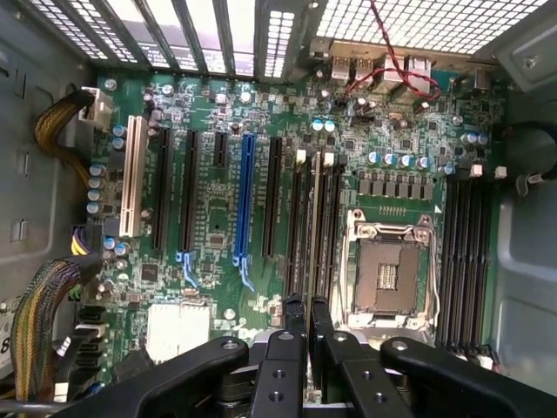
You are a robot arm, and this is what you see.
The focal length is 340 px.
Give the depth of point column 307, row 165 relative to the camera. In cm, please. Answer in a sentence.
Its depth is about 26.0 cm.
Find the depth of point column 547, row 130. In cm, please. Tell me briefly.
Approximately 23.2 cm.
45 cm — is point column 291, row 177 closer than that to the camera?
Yes.
